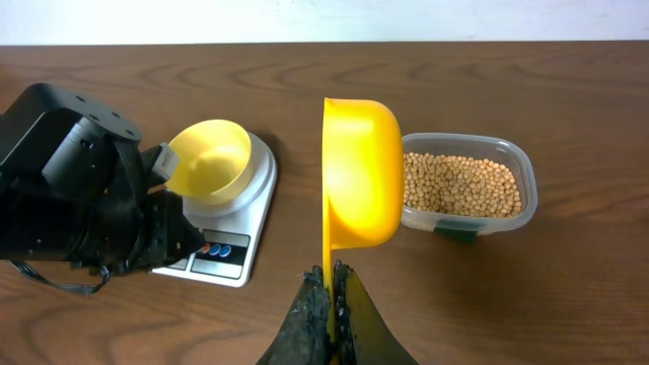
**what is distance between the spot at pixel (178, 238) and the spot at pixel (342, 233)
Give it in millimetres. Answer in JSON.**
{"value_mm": 250}

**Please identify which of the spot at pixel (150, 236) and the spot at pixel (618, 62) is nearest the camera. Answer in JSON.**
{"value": "spot at pixel (150, 236)"}

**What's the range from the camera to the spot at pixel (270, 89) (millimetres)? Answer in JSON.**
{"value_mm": 590}

